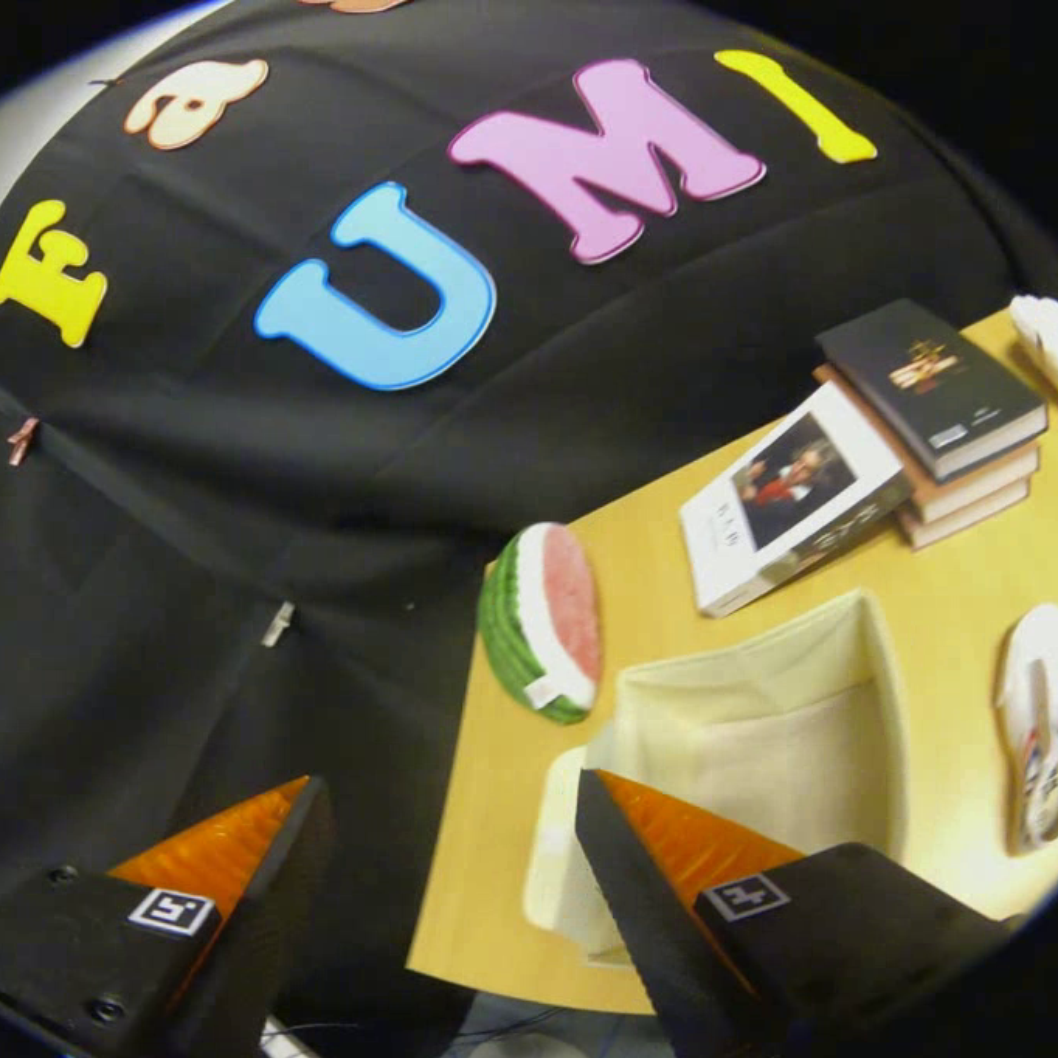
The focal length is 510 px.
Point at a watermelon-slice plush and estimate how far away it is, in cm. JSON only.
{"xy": [539, 594], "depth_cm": 60.3}
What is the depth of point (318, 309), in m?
0.627
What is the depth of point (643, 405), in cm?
71.2
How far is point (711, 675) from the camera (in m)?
0.341
